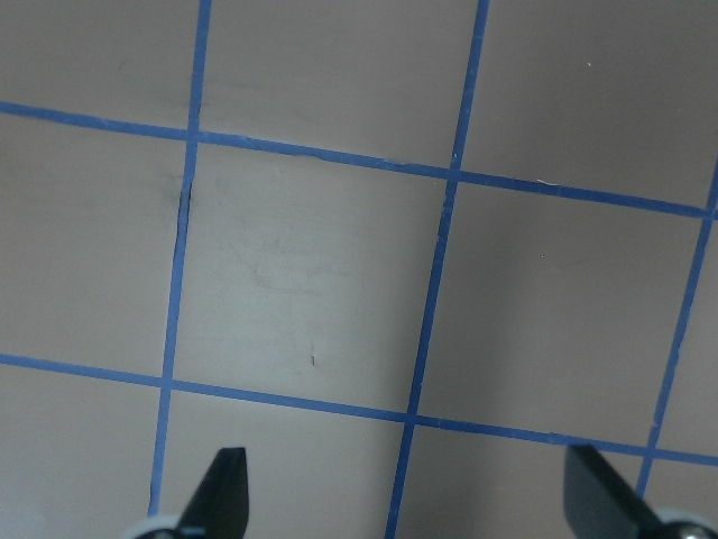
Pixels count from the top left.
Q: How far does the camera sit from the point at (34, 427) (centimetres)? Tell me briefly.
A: From the viewpoint of this photo, the point at (34, 427) is 51.2 cm away.
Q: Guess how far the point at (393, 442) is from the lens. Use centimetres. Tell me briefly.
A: The z-distance from the camera to the point at (393, 442) is 51.4 cm.
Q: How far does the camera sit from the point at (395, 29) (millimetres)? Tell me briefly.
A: The point at (395, 29) sits 459 mm from the camera.
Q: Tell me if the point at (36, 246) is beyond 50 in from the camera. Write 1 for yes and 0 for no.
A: 0
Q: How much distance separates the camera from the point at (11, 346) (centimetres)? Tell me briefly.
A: In this image, the depth of the point at (11, 346) is roughly 50.0 cm.
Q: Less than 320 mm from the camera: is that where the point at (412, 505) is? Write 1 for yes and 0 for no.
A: 0
